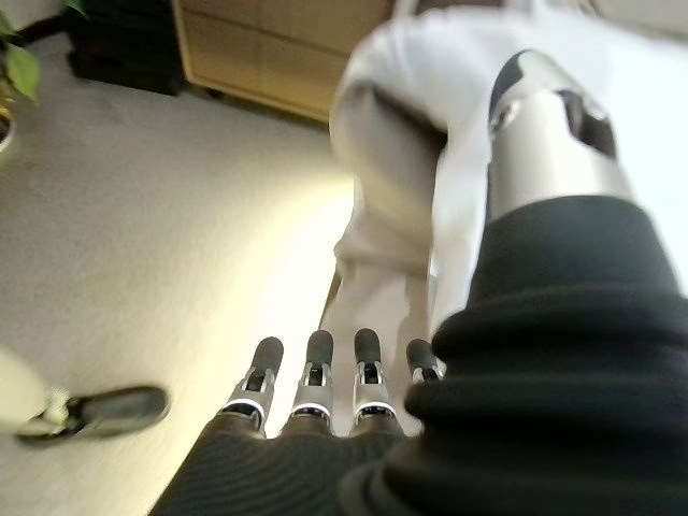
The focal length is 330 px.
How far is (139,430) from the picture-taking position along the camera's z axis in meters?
0.423

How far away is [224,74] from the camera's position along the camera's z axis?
71.2 cm

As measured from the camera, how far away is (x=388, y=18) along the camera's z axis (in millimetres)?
596
